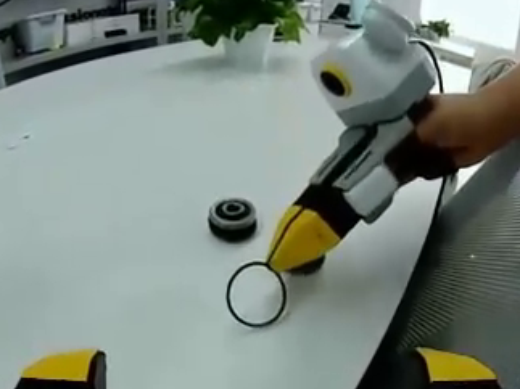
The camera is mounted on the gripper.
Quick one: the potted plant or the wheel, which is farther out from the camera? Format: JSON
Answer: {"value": "potted plant"}
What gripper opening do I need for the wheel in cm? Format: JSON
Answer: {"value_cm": 4.2}
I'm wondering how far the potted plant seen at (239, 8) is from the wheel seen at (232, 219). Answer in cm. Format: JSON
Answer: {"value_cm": 73.3}
